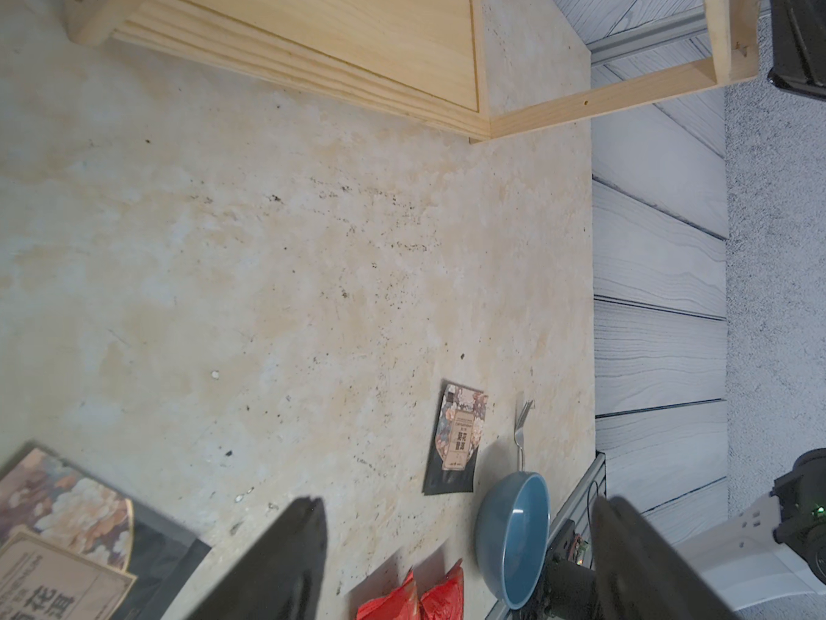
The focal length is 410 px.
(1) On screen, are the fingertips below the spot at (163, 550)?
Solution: no
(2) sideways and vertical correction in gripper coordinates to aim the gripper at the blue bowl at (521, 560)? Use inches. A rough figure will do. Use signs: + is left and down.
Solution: [-3, 14]
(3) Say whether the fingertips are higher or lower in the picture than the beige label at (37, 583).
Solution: higher
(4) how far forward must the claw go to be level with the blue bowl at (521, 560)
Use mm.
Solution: 200
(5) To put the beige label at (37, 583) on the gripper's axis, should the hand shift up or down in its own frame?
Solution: down
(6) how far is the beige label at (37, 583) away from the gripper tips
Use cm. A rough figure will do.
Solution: 17
